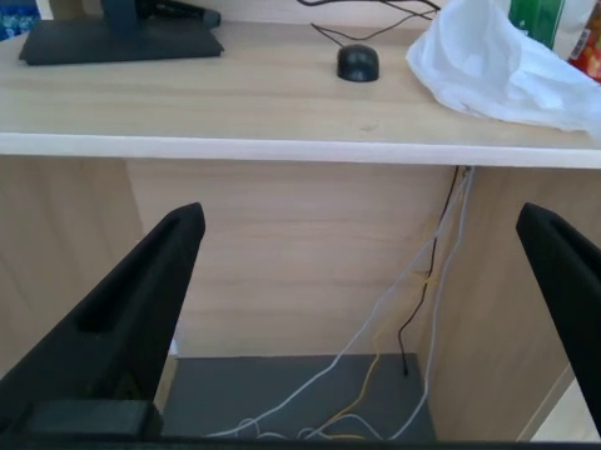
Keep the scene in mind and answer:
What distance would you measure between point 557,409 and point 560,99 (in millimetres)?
519

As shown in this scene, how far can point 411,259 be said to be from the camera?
102.5cm

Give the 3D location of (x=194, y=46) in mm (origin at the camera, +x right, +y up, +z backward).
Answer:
(-134, 227, -535)

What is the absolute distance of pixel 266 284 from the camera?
1.10 m

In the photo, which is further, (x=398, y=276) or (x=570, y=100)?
(x=398, y=276)

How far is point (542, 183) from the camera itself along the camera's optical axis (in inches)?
24.31

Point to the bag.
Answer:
[522,75]

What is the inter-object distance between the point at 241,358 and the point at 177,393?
0.20 metres

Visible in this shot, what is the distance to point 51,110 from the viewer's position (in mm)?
382

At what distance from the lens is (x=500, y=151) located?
340 millimetres

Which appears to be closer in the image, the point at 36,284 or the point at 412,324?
the point at 36,284

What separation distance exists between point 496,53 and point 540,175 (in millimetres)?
349

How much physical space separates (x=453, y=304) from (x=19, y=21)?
1101 millimetres

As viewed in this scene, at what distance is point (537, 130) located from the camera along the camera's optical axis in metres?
0.37

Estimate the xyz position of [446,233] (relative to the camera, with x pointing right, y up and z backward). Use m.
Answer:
(0.346, -0.021, -0.943)

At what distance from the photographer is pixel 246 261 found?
3.438 feet

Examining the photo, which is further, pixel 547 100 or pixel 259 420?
pixel 259 420

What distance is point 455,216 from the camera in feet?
2.99
